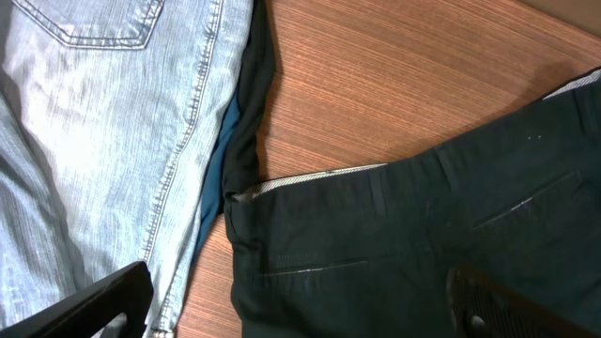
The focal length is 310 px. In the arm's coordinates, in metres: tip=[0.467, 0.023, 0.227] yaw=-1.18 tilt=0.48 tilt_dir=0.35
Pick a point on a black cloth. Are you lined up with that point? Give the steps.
Black cloth: at (349, 240)
Spot straight below the gripper: (295, 205)
Offset right in the picture: about 0.059 m
Offset up in the picture: about -0.037 m
Picture right, in the arm's axes = (cos(yaw), sin(yaw)) = (cos(-1.18), sin(-1.18)) = (0.381, -0.925)
Picture up, in the arm's axes = (-sin(yaw), cos(yaw)) = (0.925, 0.381)
Move = offset right * picture right + offset up * picture up = 0.059 * (0.381, -0.925) + (-0.037) * (0.925, 0.381) = (-0.012, -0.069) m
Goal = tip + move = (0.467, 0.023) + (-0.012, -0.069) = (0.455, -0.046) m
Distance to move = sqrt((-0.012)^2 + (-0.069)^2) = 0.070 m
Lined up (within 0.02 m)? 0.070 >= 0.02, so no
